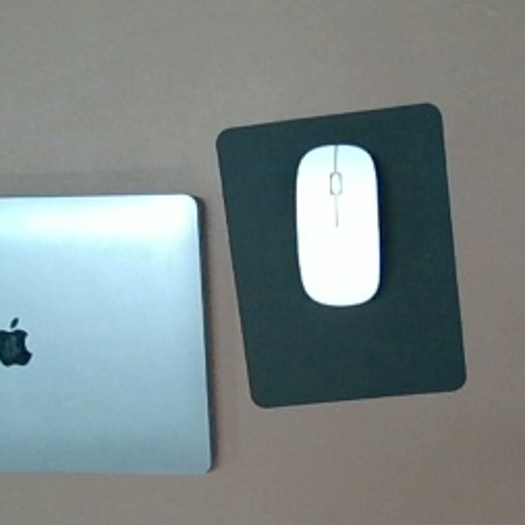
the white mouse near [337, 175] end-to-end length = 11 cm
